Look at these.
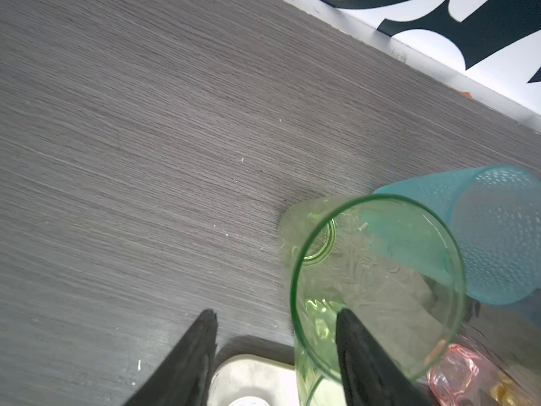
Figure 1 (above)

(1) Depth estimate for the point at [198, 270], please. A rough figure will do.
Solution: The distance from the camera to the point at [198, 270] comes out to 9 inches.
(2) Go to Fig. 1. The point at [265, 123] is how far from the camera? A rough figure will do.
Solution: The camera is separated from the point at [265, 123] by 9 inches.
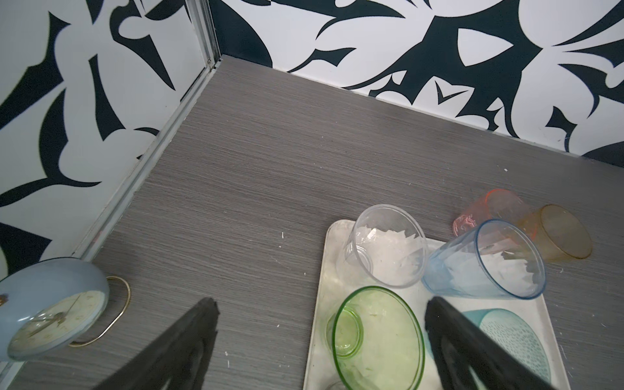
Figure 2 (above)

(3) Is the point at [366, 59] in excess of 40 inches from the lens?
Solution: no
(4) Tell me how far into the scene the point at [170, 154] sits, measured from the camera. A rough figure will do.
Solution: From the lens, the point at [170, 154] is about 15 inches away.
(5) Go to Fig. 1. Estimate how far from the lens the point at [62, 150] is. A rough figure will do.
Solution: The estimated depth of the point at [62, 150] from the camera is 8 inches.
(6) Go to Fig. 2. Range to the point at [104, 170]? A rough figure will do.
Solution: The depth of the point at [104, 170] is 14 inches.
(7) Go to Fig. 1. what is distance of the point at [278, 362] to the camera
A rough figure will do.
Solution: In camera coordinates, the point at [278, 362] has a depth of 9 inches.
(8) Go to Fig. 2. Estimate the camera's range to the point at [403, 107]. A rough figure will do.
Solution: The point at [403, 107] is at a depth of 21 inches.
